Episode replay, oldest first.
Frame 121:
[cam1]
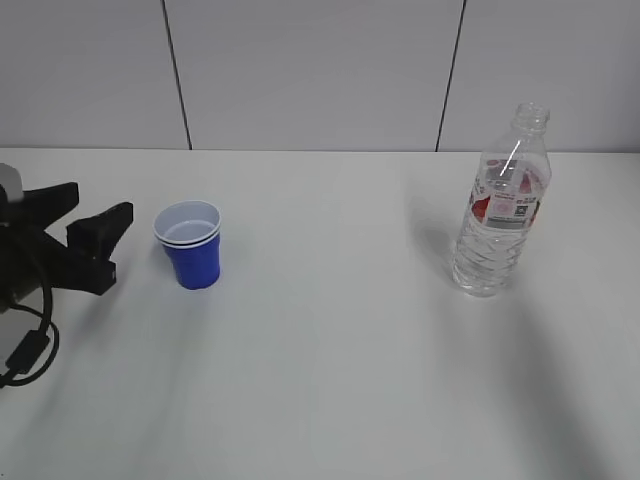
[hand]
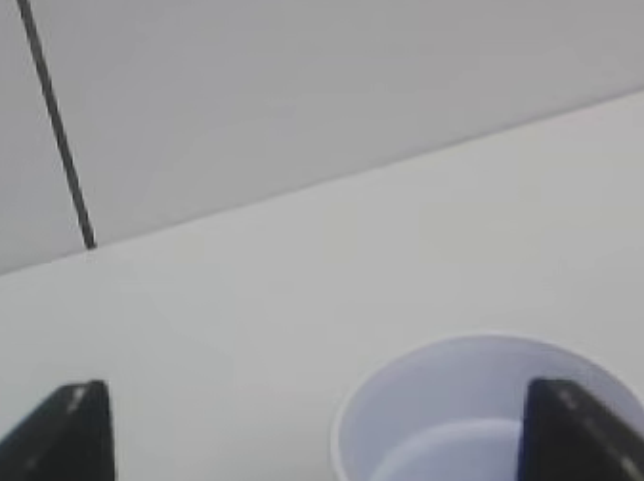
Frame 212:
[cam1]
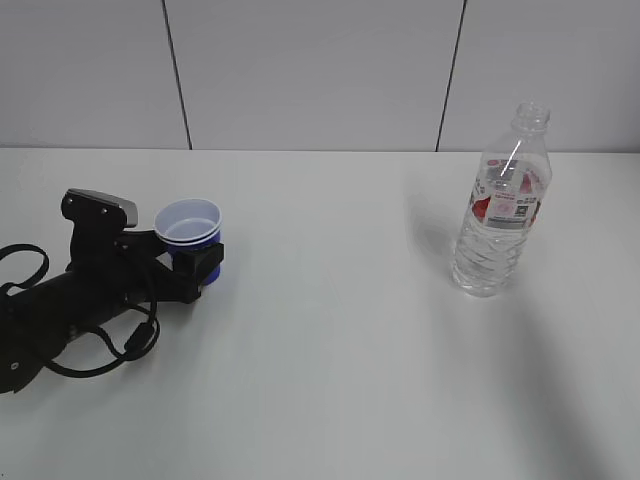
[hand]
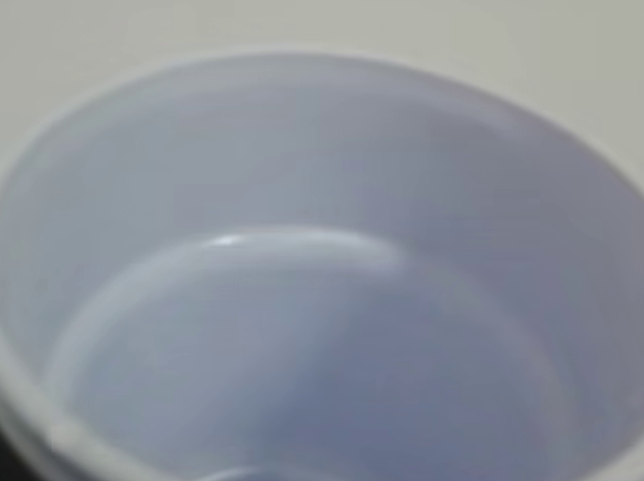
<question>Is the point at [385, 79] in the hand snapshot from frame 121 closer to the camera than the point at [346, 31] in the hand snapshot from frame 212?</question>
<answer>Nope</answer>
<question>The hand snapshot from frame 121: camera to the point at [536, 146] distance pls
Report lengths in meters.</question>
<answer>0.506</answer>
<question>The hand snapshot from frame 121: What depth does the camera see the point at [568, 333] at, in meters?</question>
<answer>0.375</answer>
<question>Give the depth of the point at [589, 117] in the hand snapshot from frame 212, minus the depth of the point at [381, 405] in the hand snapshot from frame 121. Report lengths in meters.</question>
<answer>0.046</answer>
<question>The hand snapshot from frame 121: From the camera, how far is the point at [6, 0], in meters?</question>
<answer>0.391</answer>
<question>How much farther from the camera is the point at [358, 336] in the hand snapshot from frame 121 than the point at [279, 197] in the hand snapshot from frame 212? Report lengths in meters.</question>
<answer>0.256</answer>
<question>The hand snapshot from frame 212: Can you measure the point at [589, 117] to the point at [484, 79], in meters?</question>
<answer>0.034</answer>
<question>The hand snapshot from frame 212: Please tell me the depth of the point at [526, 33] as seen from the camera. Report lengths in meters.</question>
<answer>0.324</answer>
